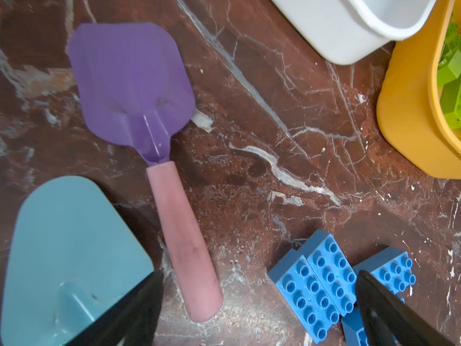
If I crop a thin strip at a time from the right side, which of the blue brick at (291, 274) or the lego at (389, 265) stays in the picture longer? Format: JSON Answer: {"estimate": "the blue brick"}
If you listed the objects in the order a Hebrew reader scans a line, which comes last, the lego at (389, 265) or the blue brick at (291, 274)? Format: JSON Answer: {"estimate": "the blue brick"}
